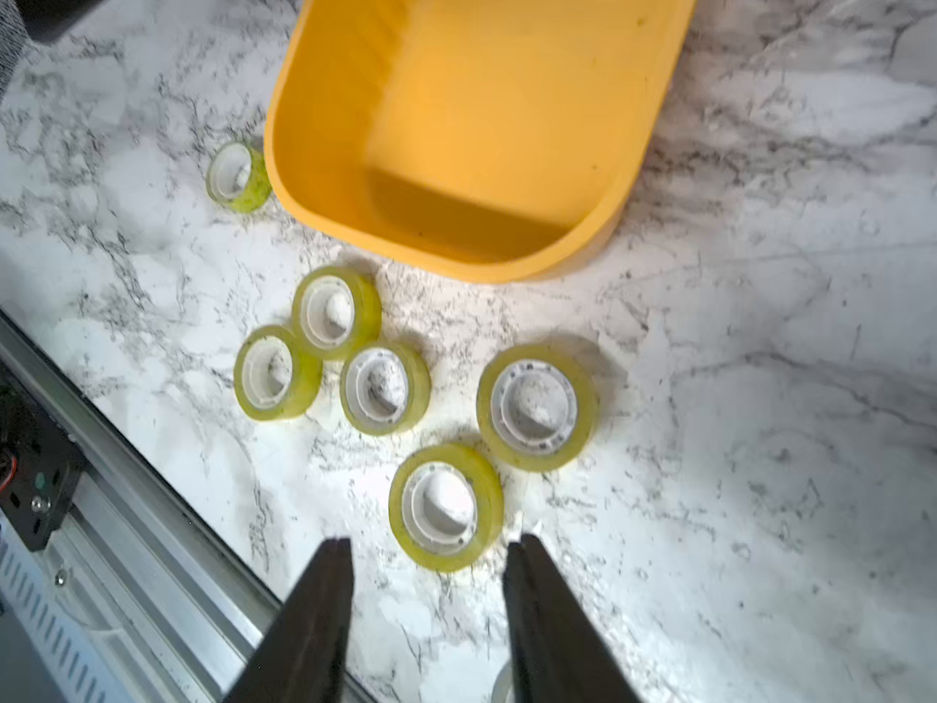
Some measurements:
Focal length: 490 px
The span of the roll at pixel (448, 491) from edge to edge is 0.051 m.
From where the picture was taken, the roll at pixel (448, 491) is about 0.228 m away.
